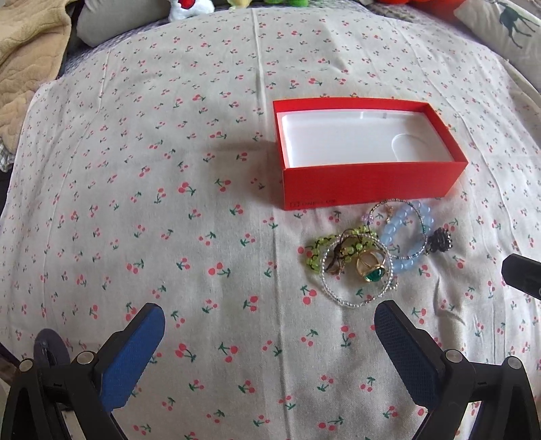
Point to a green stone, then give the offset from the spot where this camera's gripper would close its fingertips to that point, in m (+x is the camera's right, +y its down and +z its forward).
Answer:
(372,268), offset (0.084, -0.001, 0.062)

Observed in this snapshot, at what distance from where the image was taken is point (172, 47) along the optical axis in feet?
1.119

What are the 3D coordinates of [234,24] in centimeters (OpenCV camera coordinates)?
(-6.8, -38.0, 34.7)

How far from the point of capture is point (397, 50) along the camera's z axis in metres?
0.335

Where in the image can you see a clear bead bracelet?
(351, 299)

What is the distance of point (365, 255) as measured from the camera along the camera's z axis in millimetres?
205

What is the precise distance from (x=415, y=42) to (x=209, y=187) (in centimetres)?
51.1

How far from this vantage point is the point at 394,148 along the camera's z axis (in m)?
0.217

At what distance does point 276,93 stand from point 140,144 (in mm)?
188

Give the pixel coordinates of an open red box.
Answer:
(368, 184)

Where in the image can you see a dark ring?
[439,240]

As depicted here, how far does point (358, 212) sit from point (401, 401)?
17.5cm

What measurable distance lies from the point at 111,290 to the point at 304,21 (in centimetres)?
51.6

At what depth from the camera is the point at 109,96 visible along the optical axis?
1.131 feet

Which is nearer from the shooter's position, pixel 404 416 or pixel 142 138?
pixel 404 416

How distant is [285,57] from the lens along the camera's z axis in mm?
335

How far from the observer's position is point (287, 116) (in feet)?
0.764

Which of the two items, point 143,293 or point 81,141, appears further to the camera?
point 81,141

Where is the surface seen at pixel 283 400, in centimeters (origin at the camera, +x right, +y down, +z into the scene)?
(0.9, 12.9, 15.5)

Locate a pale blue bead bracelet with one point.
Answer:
(402, 233)

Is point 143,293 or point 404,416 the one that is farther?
point 143,293

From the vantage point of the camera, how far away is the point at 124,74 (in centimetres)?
34.3
